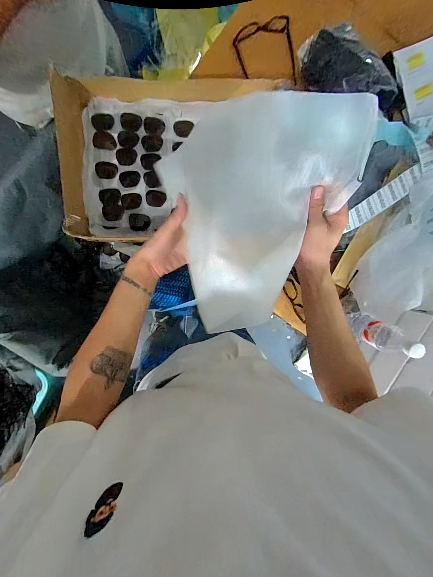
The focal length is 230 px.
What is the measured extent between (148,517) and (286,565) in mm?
104

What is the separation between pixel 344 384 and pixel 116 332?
1.158 ft

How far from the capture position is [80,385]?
311 millimetres

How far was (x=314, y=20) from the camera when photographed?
54.5 centimetres

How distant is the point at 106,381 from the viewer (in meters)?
0.33

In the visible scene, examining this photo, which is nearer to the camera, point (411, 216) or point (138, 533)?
point (138, 533)

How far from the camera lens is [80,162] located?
51.0cm

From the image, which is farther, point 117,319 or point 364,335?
point 364,335

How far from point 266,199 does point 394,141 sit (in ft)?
1.52

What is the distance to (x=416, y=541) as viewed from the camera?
151 mm

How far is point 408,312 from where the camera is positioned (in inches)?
22.62

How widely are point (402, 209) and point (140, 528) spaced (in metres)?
0.73

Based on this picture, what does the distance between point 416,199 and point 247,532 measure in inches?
27.49

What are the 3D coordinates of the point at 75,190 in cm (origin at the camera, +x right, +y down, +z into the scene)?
(-30.5, -21.3, 50.2)

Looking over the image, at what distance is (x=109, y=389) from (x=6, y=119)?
698 millimetres

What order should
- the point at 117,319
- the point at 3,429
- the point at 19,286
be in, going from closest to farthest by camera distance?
the point at 117,319 → the point at 19,286 → the point at 3,429

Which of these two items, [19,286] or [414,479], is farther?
[19,286]

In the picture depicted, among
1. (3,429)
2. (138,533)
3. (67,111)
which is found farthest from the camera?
(3,429)

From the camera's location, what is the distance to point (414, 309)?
574 mm

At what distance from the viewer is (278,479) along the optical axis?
19.3 cm

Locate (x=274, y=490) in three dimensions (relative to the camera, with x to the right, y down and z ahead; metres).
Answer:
(0.046, 0.161, 0.185)

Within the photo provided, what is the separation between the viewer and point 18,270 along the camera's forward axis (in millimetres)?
759

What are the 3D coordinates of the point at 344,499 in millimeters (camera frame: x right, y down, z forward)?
(96, 159, 174)
